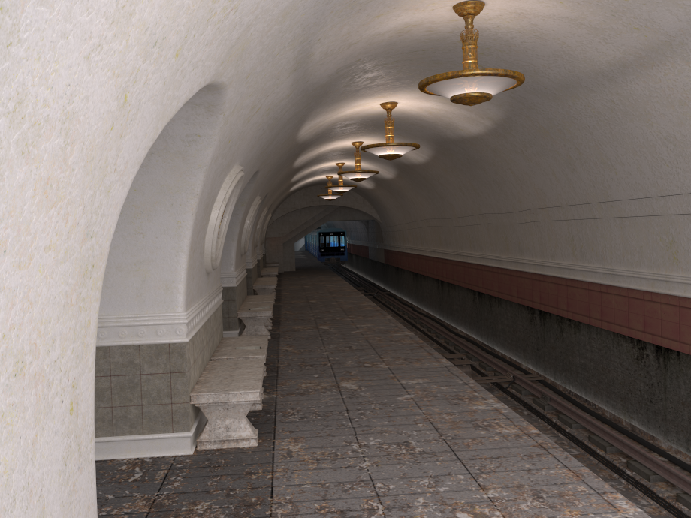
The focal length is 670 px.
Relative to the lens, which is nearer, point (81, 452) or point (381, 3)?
point (81, 452)

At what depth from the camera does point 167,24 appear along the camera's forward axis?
8.65ft

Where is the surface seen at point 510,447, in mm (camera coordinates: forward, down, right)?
(5685, 1600, 1402)

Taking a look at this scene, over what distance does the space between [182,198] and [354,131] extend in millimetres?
9090

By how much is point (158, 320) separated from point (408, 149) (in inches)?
252

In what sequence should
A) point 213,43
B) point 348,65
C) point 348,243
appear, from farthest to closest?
point 348,243 > point 348,65 > point 213,43

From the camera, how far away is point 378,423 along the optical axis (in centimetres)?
649

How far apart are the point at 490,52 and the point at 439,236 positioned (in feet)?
40.4

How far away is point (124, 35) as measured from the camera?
2257mm

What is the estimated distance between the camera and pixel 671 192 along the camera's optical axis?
25.4ft

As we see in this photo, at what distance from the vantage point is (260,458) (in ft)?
18.4

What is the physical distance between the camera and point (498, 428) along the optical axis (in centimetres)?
622

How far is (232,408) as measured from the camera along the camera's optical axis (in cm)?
592

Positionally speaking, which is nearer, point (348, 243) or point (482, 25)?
point (482, 25)

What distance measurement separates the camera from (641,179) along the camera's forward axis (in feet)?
27.0

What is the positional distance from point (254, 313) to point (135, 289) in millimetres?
6194

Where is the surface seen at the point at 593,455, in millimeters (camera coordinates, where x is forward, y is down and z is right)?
(8713, 2560, 3236)

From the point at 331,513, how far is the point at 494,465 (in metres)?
1.50

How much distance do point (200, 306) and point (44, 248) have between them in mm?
4565

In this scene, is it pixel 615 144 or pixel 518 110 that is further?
pixel 518 110

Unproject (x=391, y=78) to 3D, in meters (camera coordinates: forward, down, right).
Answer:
(9.27, -2.52, 0.64)

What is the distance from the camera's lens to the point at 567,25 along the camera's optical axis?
6555 mm

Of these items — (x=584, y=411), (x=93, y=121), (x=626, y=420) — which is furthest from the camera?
(x=584, y=411)
